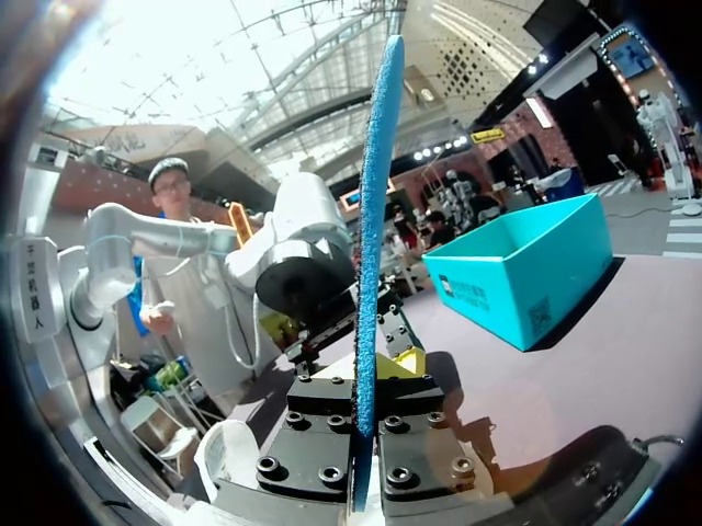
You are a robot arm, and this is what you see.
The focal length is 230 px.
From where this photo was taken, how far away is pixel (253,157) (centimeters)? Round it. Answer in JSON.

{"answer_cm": 500}

